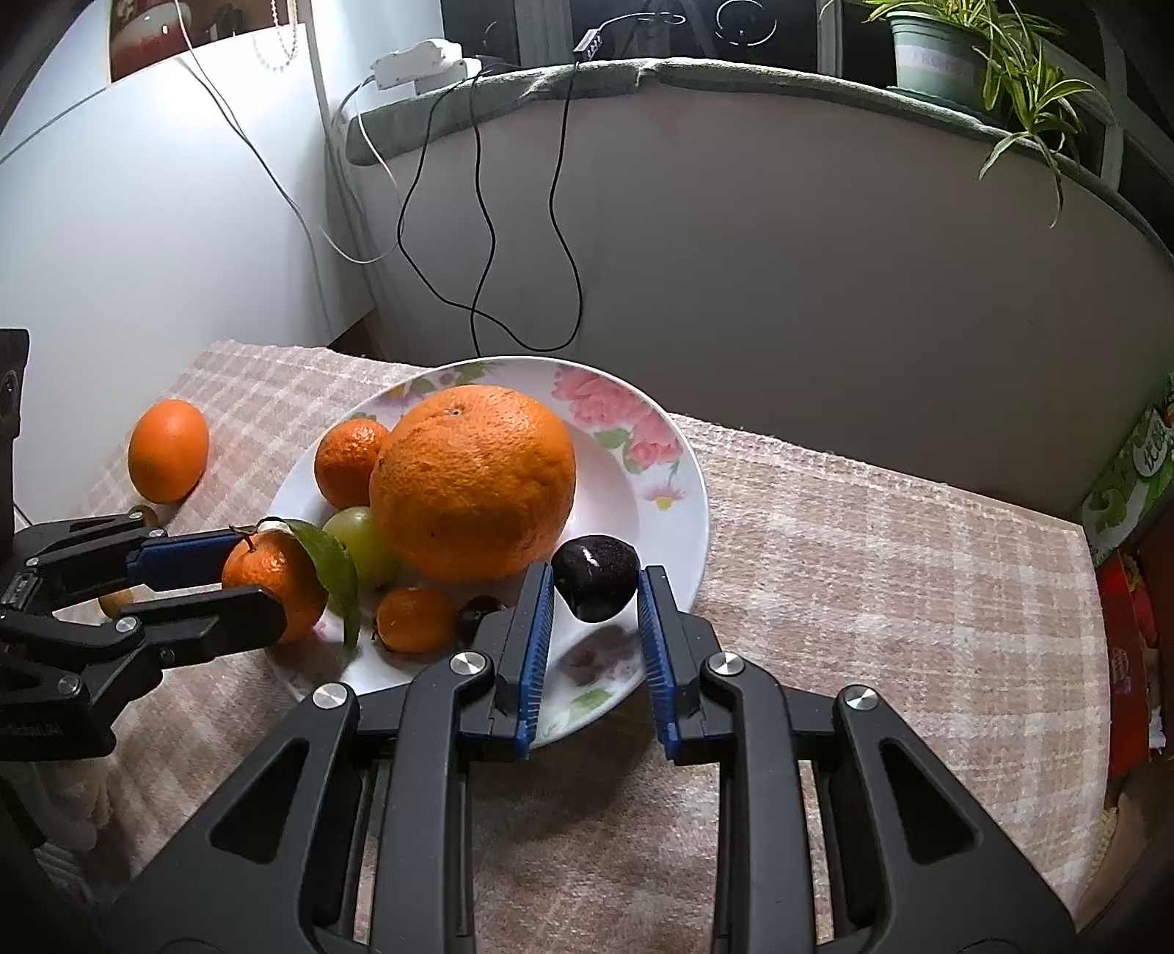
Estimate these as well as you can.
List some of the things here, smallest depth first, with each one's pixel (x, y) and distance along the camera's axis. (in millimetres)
1. large orange fruit: [473, 482]; 125 mm
2. green grape: [355, 528]; 147 mm
3. large orange fruit: [345, 456]; 156 mm
4. white floral plate: [640, 482]; 170 mm

